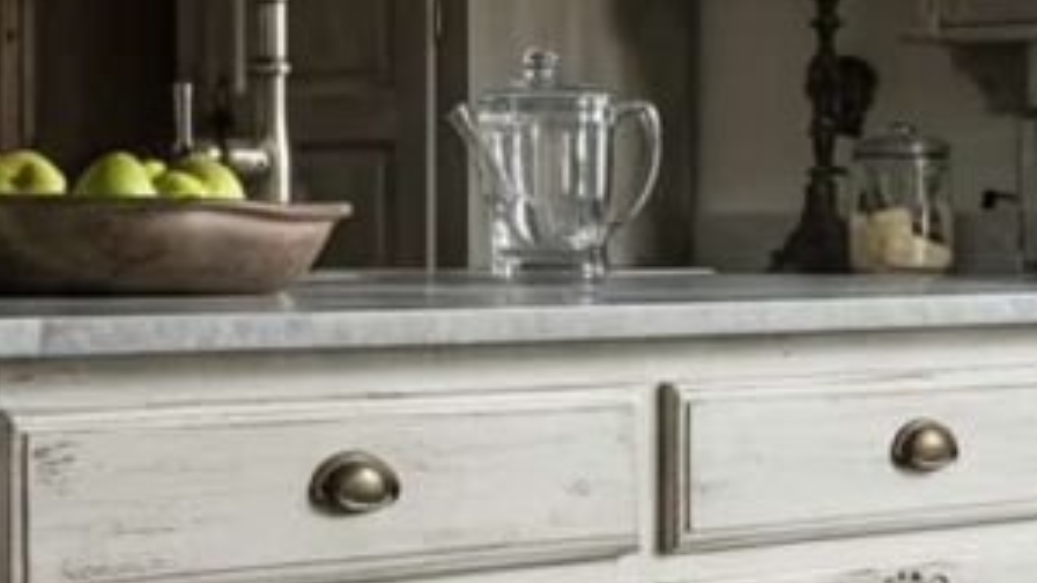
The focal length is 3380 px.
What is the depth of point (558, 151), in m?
3.207
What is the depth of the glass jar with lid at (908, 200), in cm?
538.3
